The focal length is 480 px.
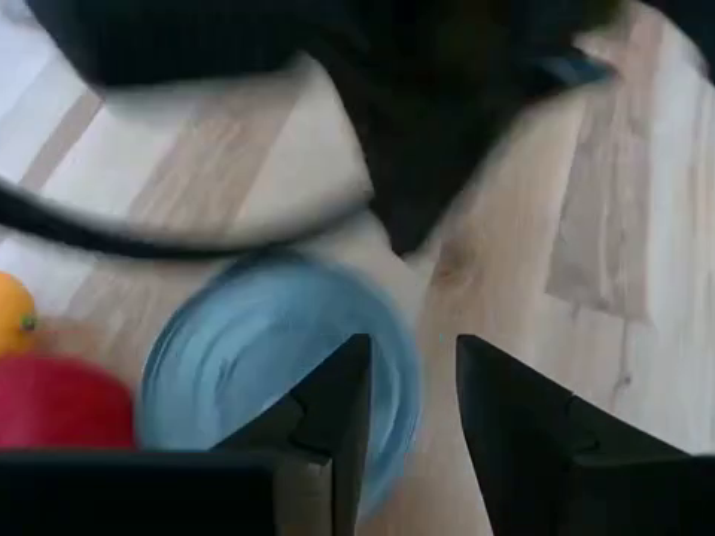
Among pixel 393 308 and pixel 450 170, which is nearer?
pixel 450 170

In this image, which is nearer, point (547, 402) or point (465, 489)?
point (547, 402)

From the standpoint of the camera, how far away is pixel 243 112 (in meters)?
0.234

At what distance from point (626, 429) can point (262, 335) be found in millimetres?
115

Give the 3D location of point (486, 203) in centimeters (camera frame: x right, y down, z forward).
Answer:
(5.5, -2.8, 20.6)

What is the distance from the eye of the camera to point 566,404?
70 mm

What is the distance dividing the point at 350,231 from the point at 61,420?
120 mm

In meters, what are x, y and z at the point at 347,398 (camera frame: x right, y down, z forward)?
(-0.001, 0.020, 0.073)

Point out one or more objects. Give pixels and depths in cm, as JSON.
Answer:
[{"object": "can", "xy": [256, 389], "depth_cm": 15.0}]

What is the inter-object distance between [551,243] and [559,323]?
35mm

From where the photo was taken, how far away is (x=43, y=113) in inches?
9.41

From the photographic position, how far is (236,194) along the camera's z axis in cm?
21.4

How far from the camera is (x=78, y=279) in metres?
0.200

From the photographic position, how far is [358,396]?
0.253ft

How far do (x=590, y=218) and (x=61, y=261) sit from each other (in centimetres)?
22.2

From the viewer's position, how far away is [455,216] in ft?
0.670

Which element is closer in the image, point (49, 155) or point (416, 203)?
point (416, 203)

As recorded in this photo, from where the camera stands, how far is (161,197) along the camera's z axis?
215 millimetres
